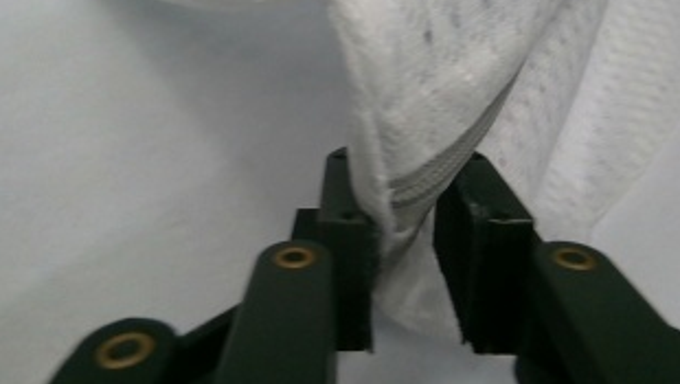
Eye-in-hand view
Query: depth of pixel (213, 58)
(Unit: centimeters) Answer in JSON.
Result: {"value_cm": 12.3}
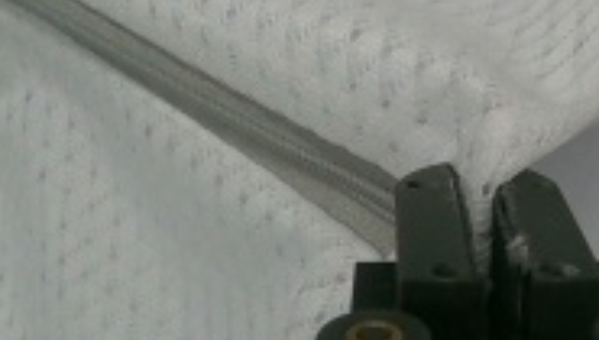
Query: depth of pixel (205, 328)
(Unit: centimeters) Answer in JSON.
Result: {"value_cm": 14.8}
